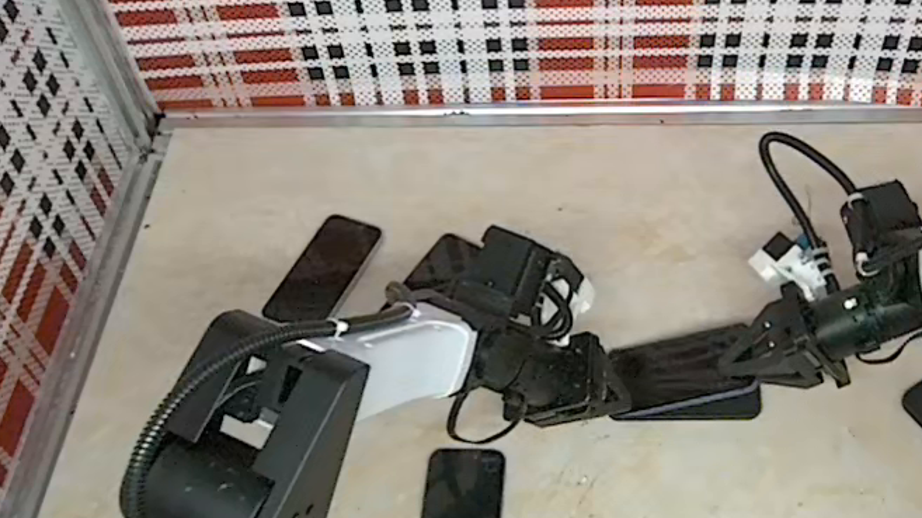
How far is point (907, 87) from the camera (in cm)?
127.1
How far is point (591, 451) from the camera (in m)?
0.956
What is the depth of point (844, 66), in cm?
125.0
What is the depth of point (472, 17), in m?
1.194
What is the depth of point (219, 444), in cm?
55.4
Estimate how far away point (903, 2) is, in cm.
117.9
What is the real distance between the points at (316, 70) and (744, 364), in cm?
64.3
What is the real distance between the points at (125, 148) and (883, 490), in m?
0.955
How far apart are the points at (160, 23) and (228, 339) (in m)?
0.739
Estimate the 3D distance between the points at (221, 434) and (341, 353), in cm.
7.8
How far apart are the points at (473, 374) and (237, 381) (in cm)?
22.9
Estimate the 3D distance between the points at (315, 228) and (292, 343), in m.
0.563
